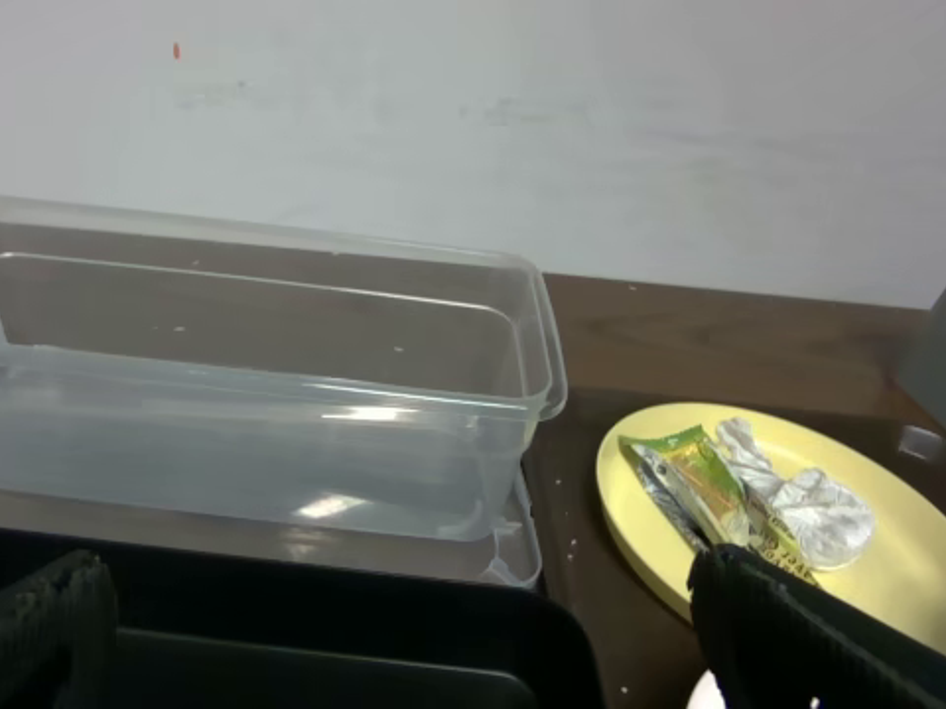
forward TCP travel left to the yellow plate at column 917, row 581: 6.5 inches
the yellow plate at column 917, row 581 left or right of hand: right
